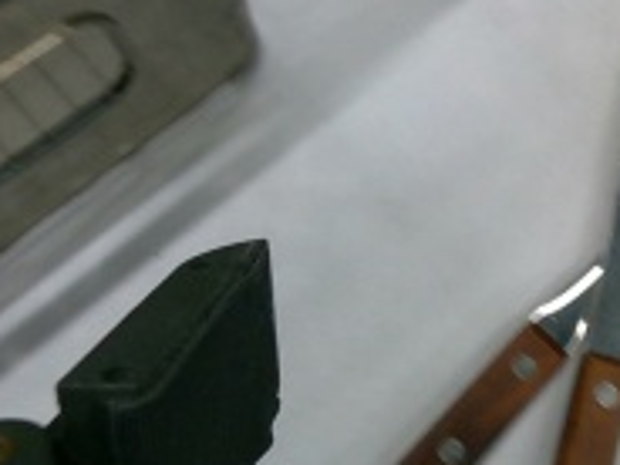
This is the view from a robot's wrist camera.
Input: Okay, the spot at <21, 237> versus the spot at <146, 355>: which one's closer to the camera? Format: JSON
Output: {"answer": "spot at <146, 355>"}
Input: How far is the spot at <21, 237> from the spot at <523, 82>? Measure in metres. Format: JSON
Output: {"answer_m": 0.138}
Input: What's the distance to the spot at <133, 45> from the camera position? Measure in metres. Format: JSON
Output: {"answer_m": 0.167}
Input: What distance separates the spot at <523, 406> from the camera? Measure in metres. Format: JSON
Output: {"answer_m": 0.173}
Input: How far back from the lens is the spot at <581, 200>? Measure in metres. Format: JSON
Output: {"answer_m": 0.192}
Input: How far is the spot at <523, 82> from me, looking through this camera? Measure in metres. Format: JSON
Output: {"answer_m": 0.202}
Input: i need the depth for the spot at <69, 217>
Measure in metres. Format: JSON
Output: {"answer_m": 0.205}
